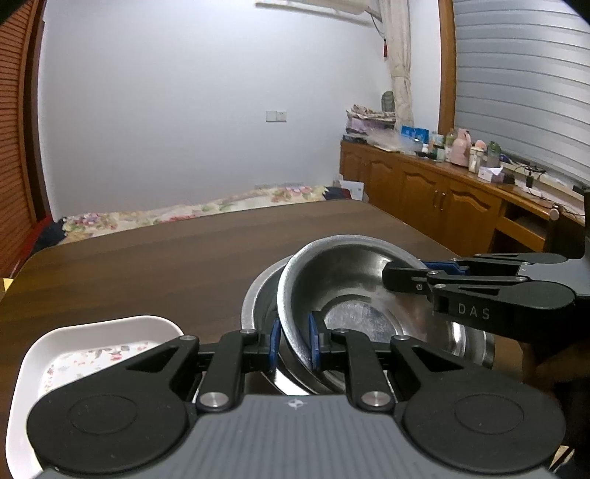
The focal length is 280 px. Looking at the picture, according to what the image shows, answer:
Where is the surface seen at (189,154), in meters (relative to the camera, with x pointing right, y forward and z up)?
(-0.817, 1.860, 0.771)

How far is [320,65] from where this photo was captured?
1.86m

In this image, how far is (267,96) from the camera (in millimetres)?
1865

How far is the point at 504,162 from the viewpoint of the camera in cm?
124.0

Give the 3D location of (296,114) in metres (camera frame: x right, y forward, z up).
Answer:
(-0.011, 2.011, 1.150)

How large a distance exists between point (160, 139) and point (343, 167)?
1.53 meters

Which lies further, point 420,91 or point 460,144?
point 420,91

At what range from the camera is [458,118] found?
5.142 ft

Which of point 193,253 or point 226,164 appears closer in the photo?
point 193,253

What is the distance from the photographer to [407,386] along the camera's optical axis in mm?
74

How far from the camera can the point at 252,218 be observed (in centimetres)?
46.2

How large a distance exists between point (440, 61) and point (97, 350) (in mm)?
2328

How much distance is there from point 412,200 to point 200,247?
1532mm

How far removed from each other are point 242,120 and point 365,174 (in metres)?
1.04

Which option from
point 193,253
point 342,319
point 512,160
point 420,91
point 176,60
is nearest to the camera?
point 342,319

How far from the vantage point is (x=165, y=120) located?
1.67 meters

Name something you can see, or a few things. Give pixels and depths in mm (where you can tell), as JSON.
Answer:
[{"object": "white floral plate", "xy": [92, 349], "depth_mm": 171}, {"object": "brown table", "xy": [166, 258], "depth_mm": 338}, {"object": "wooden sideboard", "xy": [460, 206], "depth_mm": 1241}, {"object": "steel bowl", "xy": [342, 283], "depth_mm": 214}, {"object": "floral bedspread", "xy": [202, 210]}]

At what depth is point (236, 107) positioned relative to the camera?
182.8 centimetres
